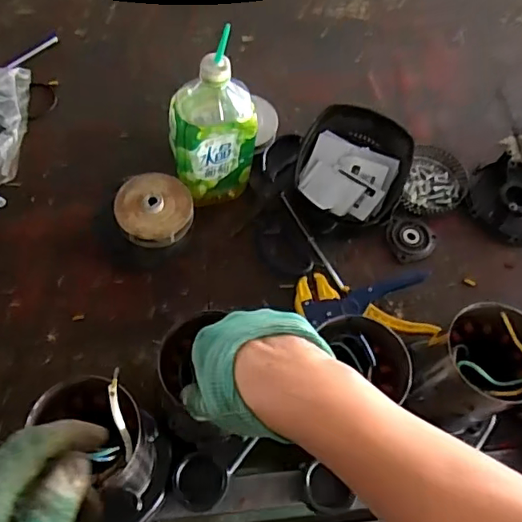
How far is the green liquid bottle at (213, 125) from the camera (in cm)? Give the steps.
Edges: (229, 23), (196, 204)
True size ≈ 21.9 cm
Size in the image = √((229 − 196)² + (204 − 23)²) = 184 px
Focal length ≈ 540 px
Distance from the camera = focal length × true size / size in the image = 540 × 21.9 / 184 = 64.3 cm
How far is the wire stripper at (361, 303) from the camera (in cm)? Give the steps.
Edges: (293, 307), (442, 329)
True size ≈ 18.2 cm
Size in the image = √((442 − 293)² + (329 − 307)²) = 151 px
Distance from the camera = focal length × true size / size in the image = 540 × 18.2 / 151 = 65.1 cm
